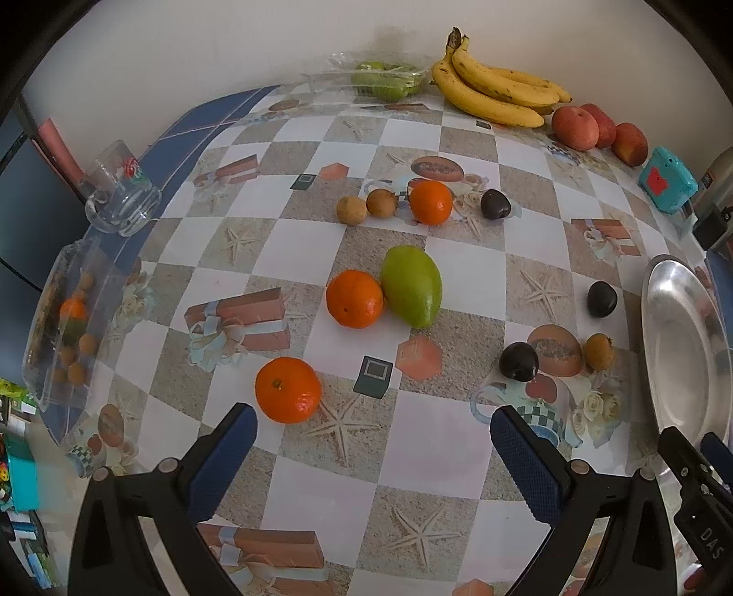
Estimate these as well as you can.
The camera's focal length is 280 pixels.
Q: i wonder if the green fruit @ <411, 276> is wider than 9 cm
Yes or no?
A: no
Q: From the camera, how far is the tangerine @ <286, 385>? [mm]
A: Looks like 148 mm.
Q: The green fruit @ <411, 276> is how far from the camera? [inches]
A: 6.6 in, roughly.
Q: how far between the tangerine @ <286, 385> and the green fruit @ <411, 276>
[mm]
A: Best guess: 96 mm.
